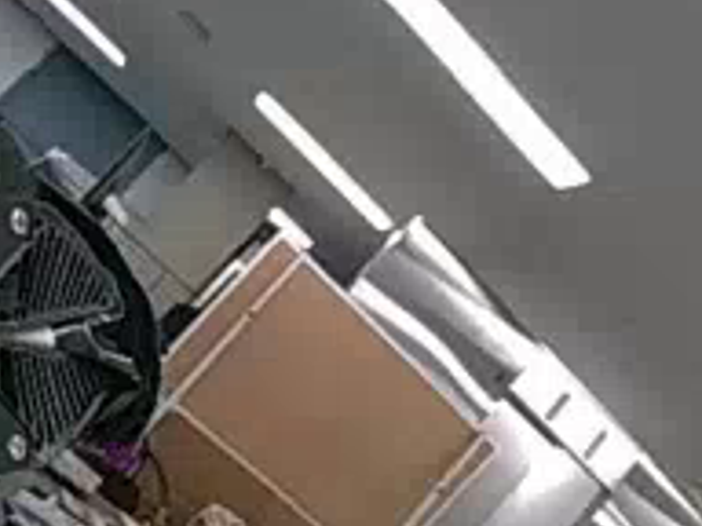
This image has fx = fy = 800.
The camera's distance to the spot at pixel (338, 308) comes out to 3.60 meters.
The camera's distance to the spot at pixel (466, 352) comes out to 4.53 meters.
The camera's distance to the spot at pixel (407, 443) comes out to 3.62 meters.
